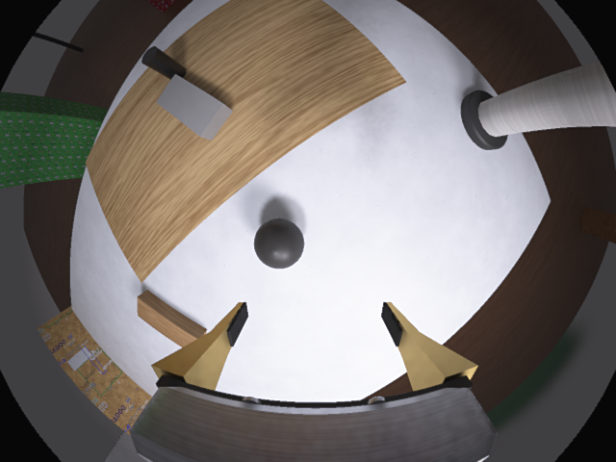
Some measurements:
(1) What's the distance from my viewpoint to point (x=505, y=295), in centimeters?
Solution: 106.4 cm.
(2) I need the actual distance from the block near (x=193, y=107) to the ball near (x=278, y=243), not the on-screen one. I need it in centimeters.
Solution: 19.8 cm.
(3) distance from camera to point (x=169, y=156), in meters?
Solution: 0.244 m.
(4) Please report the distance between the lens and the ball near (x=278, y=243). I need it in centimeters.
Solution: 20.5 cm.
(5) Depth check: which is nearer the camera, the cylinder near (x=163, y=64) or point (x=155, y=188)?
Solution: The cylinder near (x=163, y=64).
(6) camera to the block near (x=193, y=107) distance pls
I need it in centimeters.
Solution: 20.0 cm.
